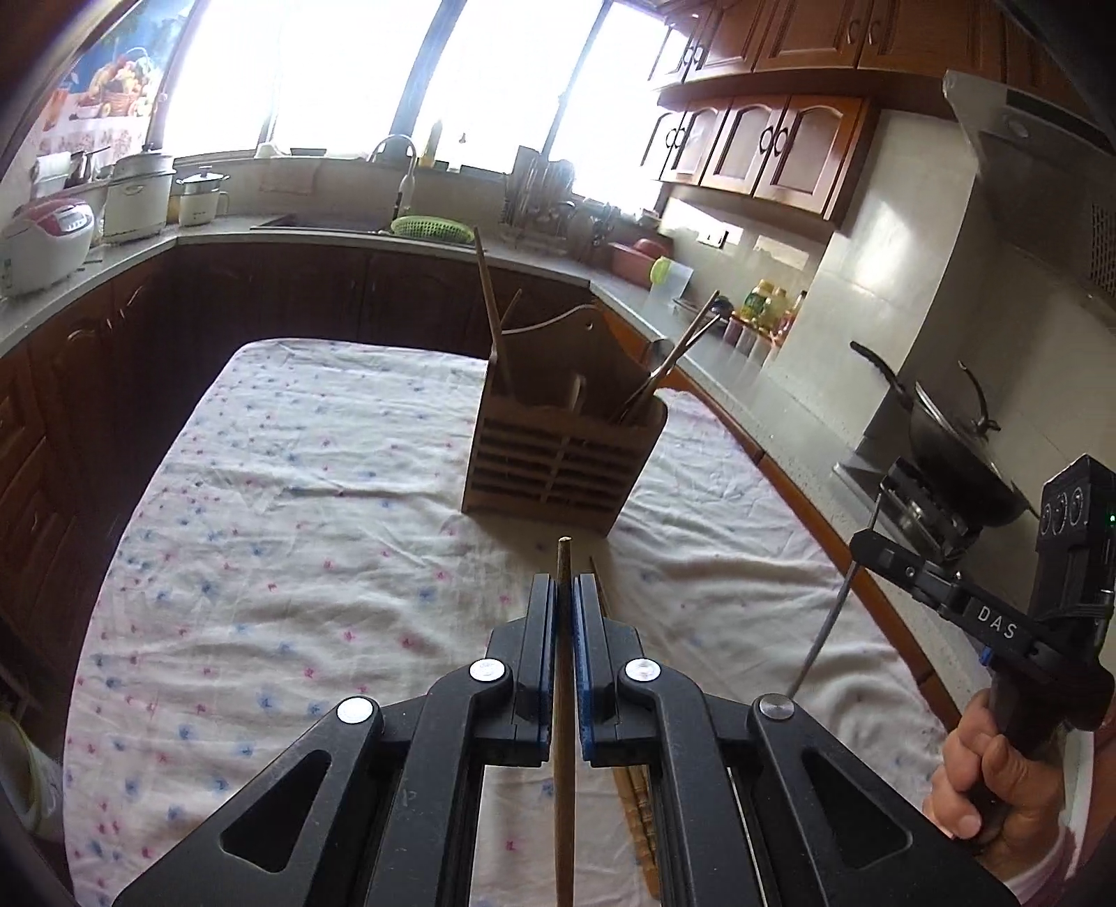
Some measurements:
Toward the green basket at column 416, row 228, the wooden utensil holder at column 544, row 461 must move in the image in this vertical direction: up.
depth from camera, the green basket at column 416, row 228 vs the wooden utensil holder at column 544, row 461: farther
